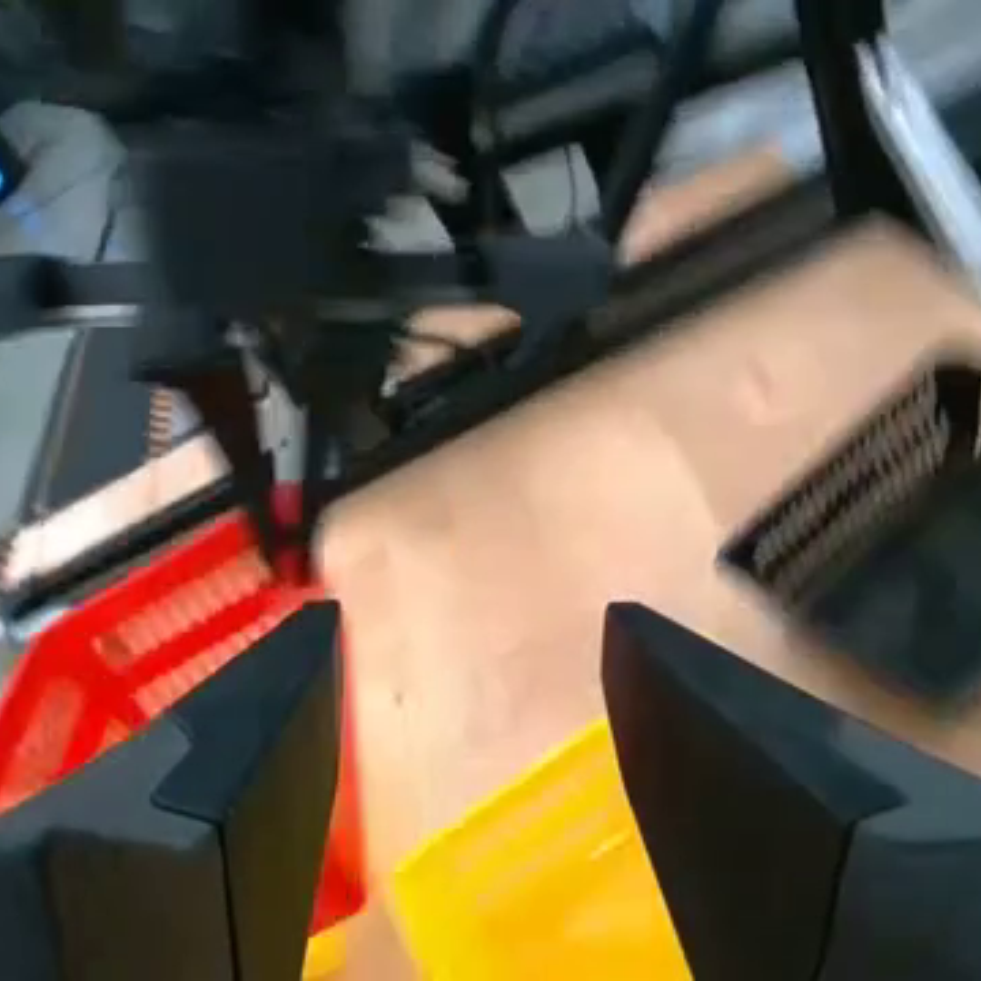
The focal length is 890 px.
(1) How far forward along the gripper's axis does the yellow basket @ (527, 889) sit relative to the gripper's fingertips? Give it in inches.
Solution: 8.0in
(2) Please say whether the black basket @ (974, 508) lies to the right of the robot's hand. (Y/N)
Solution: Y
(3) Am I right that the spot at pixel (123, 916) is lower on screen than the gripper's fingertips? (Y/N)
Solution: Y
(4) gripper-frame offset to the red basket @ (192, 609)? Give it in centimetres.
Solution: 8.7cm left, 9.5cm down, 19.8cm forward
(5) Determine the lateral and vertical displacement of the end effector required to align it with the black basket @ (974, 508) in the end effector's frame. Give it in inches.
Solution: 9.9in right, 3.3in down
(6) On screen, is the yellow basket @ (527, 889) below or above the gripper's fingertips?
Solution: below
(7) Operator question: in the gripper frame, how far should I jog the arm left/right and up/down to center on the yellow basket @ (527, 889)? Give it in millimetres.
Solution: 45mm right, 234mm down
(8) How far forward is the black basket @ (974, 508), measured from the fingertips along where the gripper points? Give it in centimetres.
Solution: 27.8cm
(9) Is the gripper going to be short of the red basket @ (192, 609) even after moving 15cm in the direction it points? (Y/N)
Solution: Y
